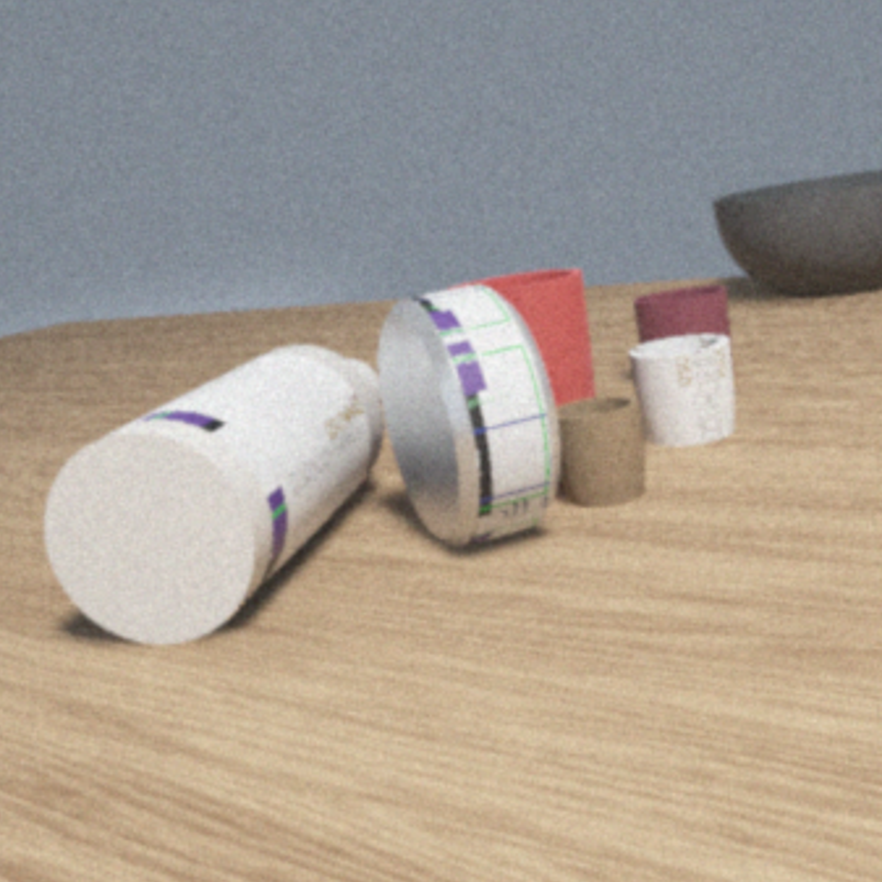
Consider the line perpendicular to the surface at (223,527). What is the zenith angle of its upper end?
90°
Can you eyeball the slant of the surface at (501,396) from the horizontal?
74°
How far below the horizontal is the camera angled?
13°
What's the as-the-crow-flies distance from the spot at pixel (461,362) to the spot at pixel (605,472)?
8.0 centimeters
